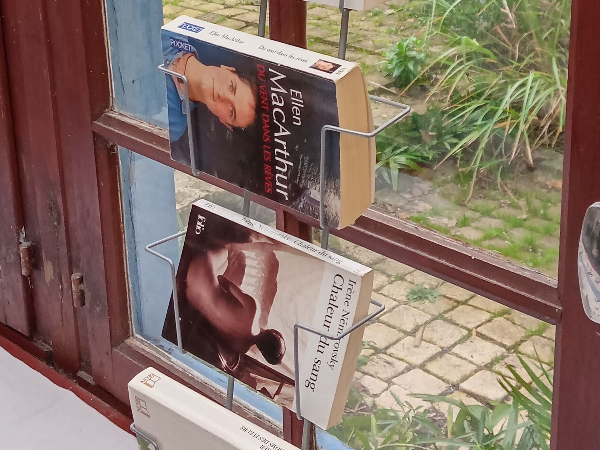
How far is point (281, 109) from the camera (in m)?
0.806
